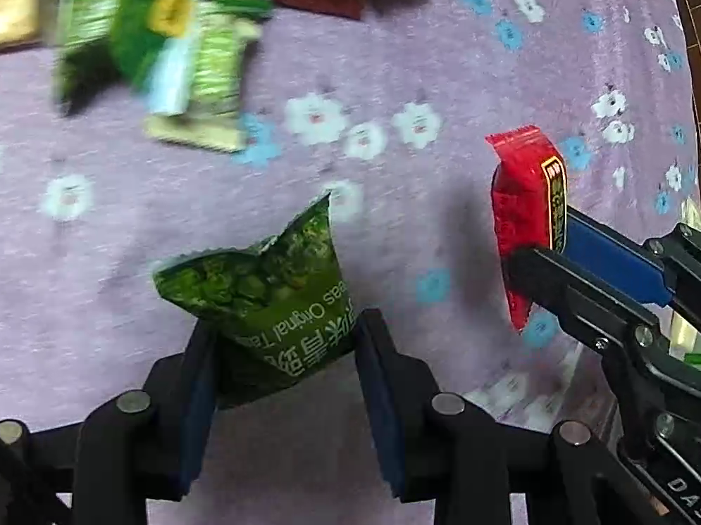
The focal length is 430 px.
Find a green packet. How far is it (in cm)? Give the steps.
Pixel: (275, 306)
Edges: (244, 248), (301, 381)
Apparent size = √((301 − 244)² + (381 − 248)²) = 145 px
Real size ≈ 3.7 cm
Distance from the camera = focal length × real size ÷ apparent size = 430 × 3.7 ÷ 145 = 11.0 cm
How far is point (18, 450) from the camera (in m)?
0.06
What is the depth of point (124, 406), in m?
0.07
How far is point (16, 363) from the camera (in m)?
0.13
